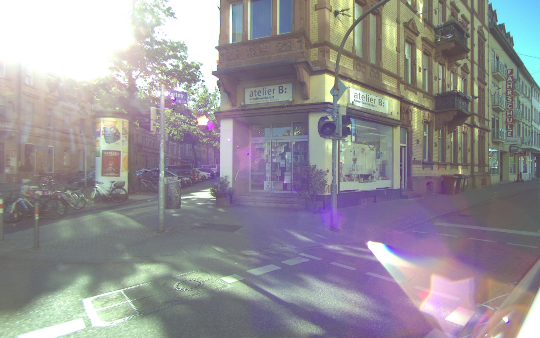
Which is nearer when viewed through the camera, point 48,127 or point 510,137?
point 510,137

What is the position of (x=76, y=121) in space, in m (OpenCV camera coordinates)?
(-23.53, -5.31, 34.56)

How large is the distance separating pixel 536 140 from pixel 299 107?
155ft

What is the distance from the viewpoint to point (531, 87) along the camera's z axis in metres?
37.3

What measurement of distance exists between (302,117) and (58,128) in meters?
32.2

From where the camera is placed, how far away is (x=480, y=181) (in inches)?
814

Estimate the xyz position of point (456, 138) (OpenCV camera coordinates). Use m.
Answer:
(12.75, -1.78, 18.70)

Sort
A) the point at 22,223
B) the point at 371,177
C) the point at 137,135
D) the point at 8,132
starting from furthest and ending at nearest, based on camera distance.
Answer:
the point at 137,135
the point at 8,132
the point at 371,177
the point at 22,223

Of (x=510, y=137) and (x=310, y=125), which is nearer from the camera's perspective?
(x=310, y=125)

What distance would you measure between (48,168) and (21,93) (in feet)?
25.6

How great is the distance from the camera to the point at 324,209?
918 centimetres

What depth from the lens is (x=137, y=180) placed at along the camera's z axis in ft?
63.2

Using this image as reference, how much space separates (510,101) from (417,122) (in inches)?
821

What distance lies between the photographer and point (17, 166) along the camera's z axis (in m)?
25.6

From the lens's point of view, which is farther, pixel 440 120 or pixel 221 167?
pixel 440 120

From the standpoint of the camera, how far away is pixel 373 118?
36.0 feet

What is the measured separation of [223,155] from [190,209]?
2.36 meters

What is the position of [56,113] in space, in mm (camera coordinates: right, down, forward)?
(-23241, -5535, 30901)

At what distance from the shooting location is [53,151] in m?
30.5

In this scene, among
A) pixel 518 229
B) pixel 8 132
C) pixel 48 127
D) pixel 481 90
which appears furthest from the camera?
pixel 48 127

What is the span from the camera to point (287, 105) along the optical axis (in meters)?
9.57

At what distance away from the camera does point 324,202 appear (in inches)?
364

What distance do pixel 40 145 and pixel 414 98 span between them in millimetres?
28528
